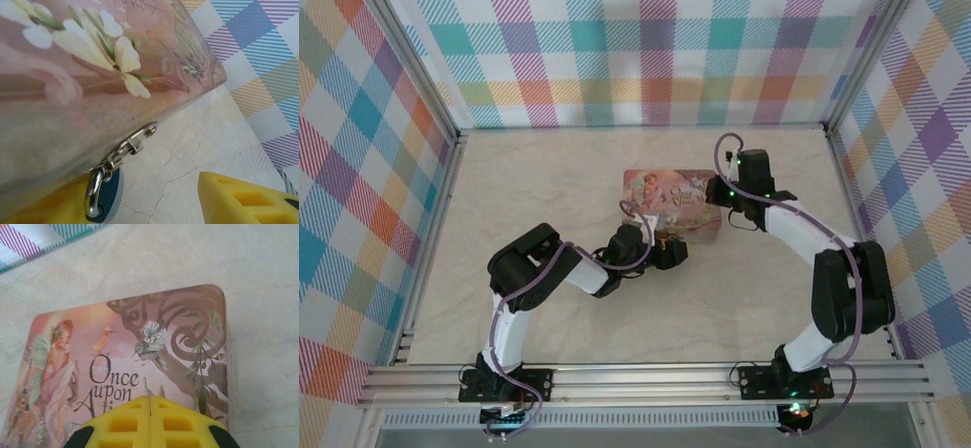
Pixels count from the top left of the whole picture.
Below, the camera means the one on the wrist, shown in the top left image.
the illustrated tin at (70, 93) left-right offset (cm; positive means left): +2
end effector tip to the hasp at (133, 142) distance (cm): 3
